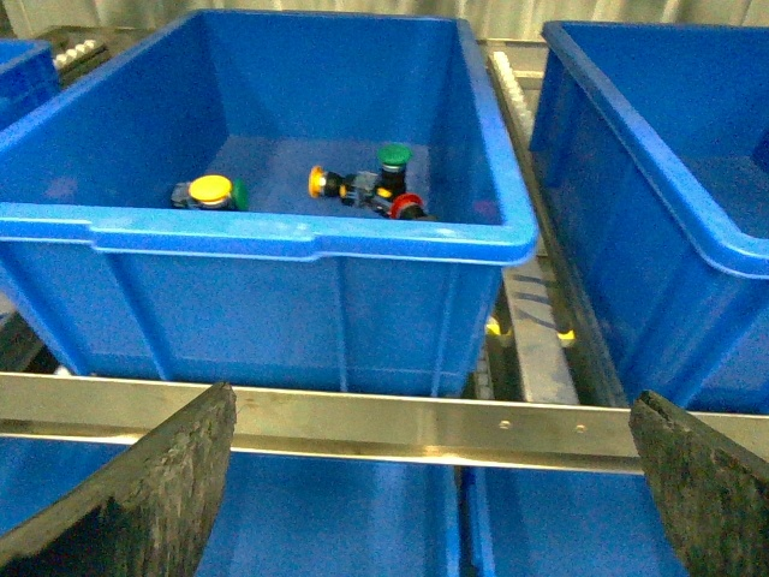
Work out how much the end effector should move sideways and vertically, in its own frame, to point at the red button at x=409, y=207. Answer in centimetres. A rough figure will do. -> It's 2 cm right and 11 cm down in the gripper's frame.
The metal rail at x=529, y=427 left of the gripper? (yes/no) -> No.
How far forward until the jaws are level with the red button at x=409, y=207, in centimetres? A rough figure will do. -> Still 43 cm.
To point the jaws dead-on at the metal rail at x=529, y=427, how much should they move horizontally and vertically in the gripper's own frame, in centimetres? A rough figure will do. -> You'd move 9 cm right and 18 cm down.
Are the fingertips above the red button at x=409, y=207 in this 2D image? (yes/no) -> No.
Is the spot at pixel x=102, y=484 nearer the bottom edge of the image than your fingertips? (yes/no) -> Yes.
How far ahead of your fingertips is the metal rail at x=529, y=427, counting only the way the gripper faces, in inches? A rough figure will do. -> The metal rail at x=529, y=427 is 7 in ahead.
